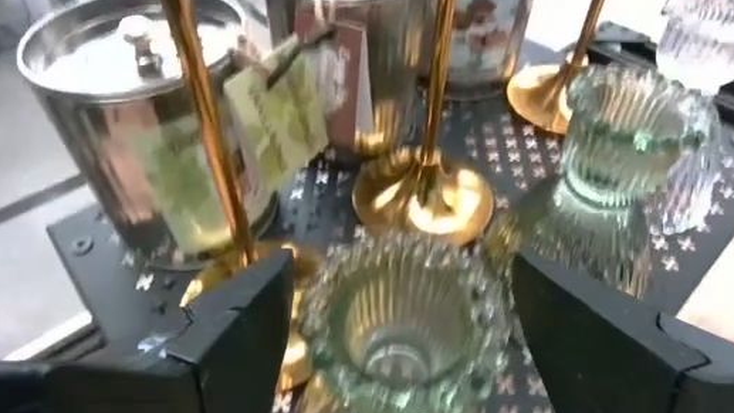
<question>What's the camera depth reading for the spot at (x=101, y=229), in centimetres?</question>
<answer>~21.2 centimetres</answer>
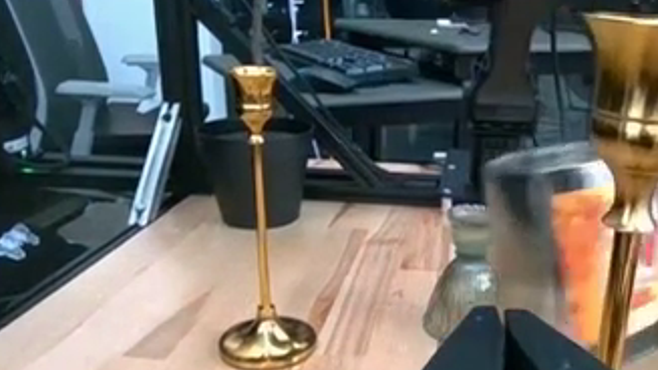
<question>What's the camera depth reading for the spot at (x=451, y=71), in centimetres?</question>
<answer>~127.1 centimetres</answer>
